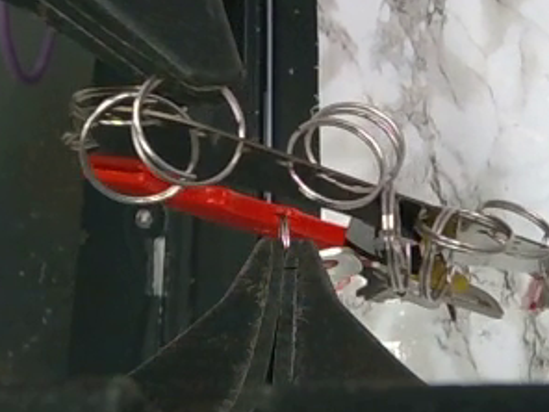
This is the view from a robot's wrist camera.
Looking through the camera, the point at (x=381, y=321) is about 15.4in away.
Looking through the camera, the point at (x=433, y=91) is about 16.3in away.
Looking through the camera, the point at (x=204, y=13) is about 5.7in away.
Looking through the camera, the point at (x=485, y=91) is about 15.8in away.
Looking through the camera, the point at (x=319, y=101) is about 17.4in away.
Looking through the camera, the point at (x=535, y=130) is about 15.1in away.
